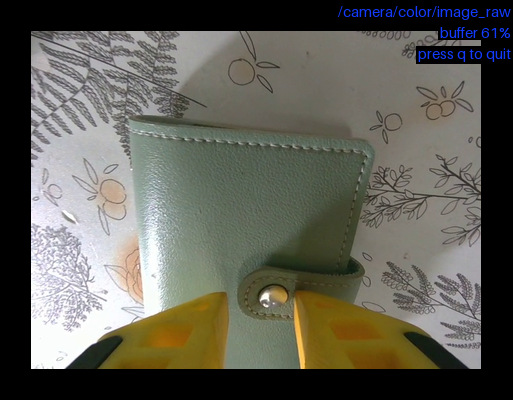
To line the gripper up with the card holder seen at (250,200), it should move 0.4 cm to the left and 3.7 cm up.
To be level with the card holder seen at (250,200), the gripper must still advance 0.5 cm.
